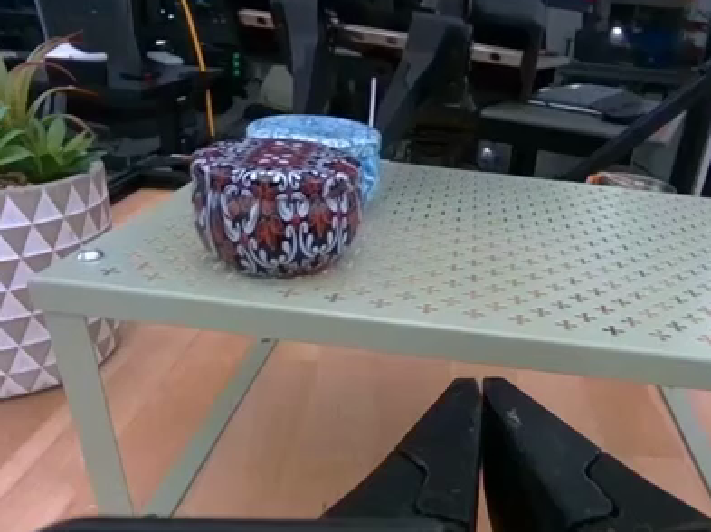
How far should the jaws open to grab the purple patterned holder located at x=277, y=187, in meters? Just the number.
0.05

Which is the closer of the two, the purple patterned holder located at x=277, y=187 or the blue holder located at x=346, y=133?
purple patterned holder

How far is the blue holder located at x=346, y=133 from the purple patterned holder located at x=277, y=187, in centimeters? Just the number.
8

